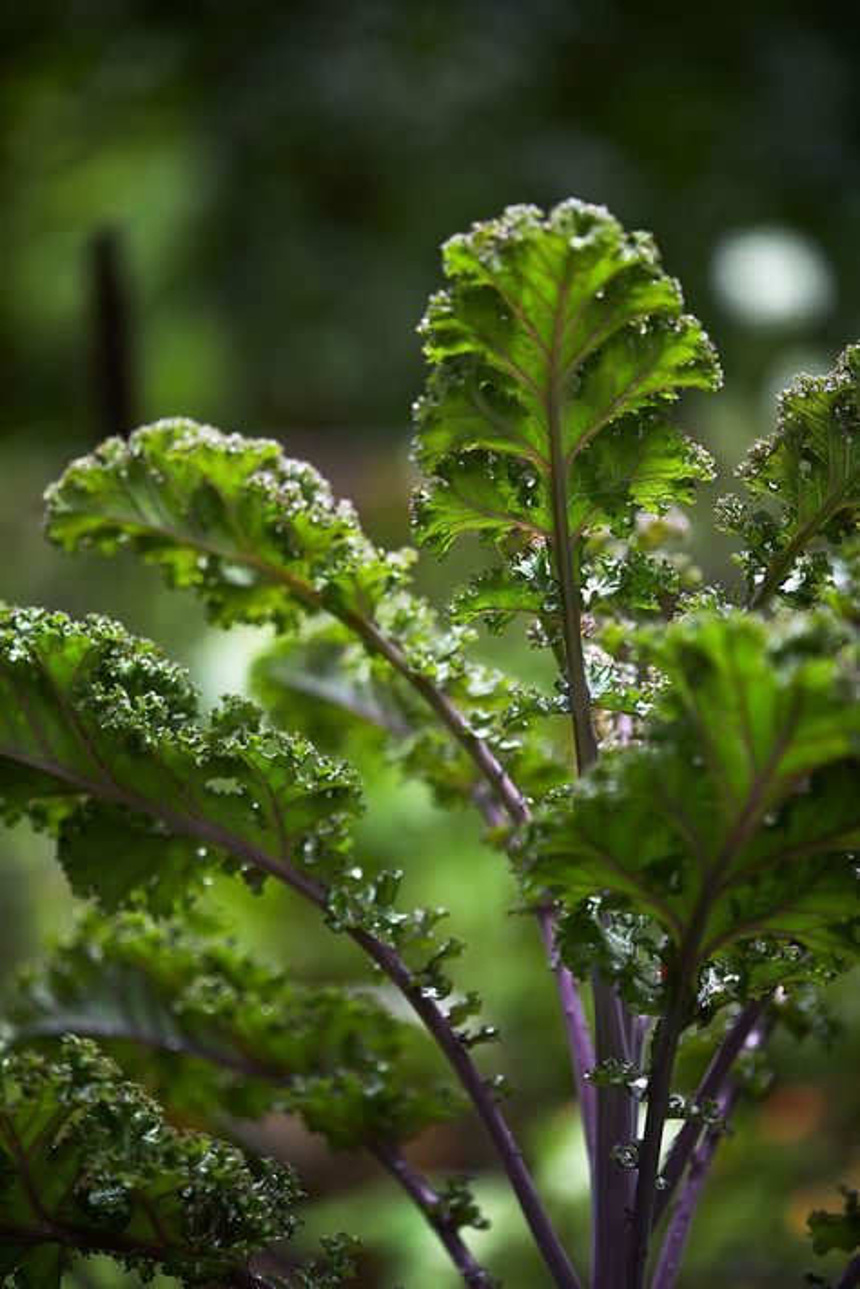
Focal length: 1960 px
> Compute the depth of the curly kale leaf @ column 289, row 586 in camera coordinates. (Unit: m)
0.753 meters.
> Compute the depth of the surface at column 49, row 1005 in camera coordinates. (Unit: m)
0.875 meters.
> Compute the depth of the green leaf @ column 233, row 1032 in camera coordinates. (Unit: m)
0.852 meters.
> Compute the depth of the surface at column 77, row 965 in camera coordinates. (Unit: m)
0.881 meters.
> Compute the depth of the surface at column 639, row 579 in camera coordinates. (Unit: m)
0.694 meters.
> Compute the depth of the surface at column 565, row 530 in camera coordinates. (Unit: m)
0.686 meters.
